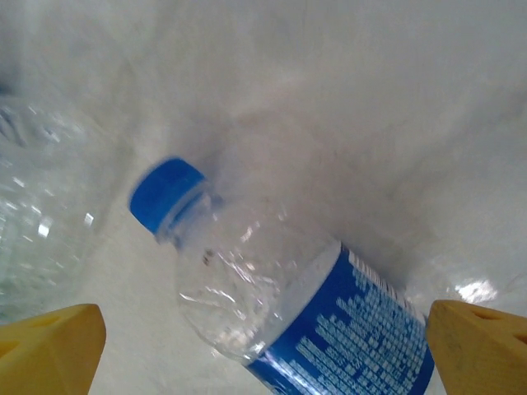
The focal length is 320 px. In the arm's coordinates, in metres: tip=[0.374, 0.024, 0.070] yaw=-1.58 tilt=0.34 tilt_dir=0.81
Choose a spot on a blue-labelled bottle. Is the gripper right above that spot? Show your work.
Blue-labelled bottle: pixel (329, 321)
Where the gripper would land: (267, 313)
Error right in the image: about 0.018 m
Error up in the image: about -0.002 m
Image right, in the arm's axes = (cos(yaw), sin(yaw)) = (cos(-1.58), sin(-1.58)) = (-0.009, -1.000)
Image up, in the arm's axes = (-sin(yaw), cos(yaw)) = (1.000, -0.009)
Move = error right * image right + error up * image up = 0.018 * (-0.009, -1.000) + (-0.002) * (1.000, -0.009) = (-0.002, -0.018) m
Target = tip + move = (0.374, 0.024) + (-0.002, -0.018) = (0.372, 0.006) m
Length of the move = sqrt((-0.002)^2 + (-0.018)^2) = 0.018 m
Lined up (within 0.02 m)? 0.018 < 0.02, so yes
